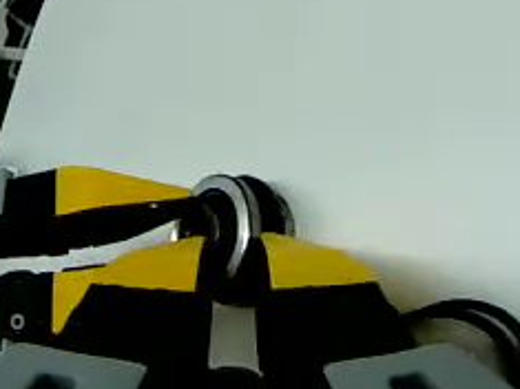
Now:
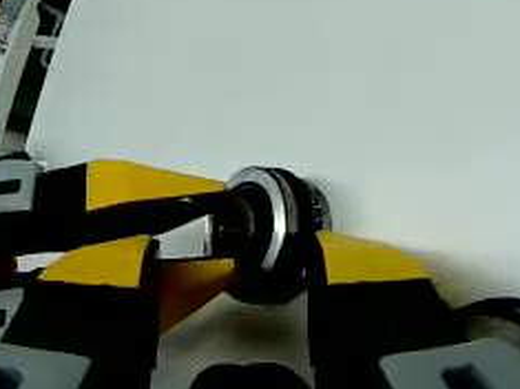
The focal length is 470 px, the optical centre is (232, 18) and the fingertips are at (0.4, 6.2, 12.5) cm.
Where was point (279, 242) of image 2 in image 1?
[243, 246]
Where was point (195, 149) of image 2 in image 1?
[163, 155]
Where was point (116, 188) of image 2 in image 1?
[84, 194]
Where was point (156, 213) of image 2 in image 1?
[123, 218]
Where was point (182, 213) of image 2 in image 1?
[150, 218]
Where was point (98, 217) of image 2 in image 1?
[67, 222]
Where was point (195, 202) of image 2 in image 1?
[162, 208]
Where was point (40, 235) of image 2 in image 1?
[11, 239]
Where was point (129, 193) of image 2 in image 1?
[98, 199]
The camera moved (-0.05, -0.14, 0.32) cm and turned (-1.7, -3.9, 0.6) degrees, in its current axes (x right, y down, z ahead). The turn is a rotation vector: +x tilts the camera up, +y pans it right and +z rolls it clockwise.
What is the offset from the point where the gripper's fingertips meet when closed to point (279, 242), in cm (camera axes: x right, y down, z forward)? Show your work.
Same point in image 1: (243, 246)
Lens distortion: significant, but it mostly cancels in the depth
With the camera's turn undone = (243, 246) rotated by (1.7, 3.9, -0.6) degrees = (277, 230)
Disparity in y = 230 - 242 = -12 px
Pixels from centre = 230 - 18 = 212 px
Depth = (focal length · move down - pixels from centre · move ahead) / disparity = (470 · (-0.14) - 212 · 0.32) / (-12) = (-65.8 - 67.84) / (-12) = -133.64 / (-12) = 11.1 cm
Right of the camera ≈ 1.2 cm
Down from the camera ≈ 5.7 cm
From the fingertips = (right, down, depth) - fingertips = (1.2, 5.7, 11.1) - (0.4, 6.2, 12.5) = (0.8, -0.5, -1.4) cm
Would the fingertips close on that exact spot? yes
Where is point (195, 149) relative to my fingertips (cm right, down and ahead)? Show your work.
Same point in image 1: (163, 155)
Lens distortion: small
With the camera's turn undone = (163, 155) rotated by (1.7, 3.9, -0.6) degrees = (197, 140)
Disparity in y = 140 - 149 = -9 px, too small to triangulate
Estimated depth ≈ 21.5 cm
Right of the camera ≈ -1.7 cm
Down from the camera ≈ 6.2 cm
From the fingertips = (right, down, depth) - fingertips = (-1.7, 6.2, 21.5) - (0.4, 6.2, 12.5) = (-2.1, 0.0, 9.0) cm
Would the fingertips close on that exact spot? no
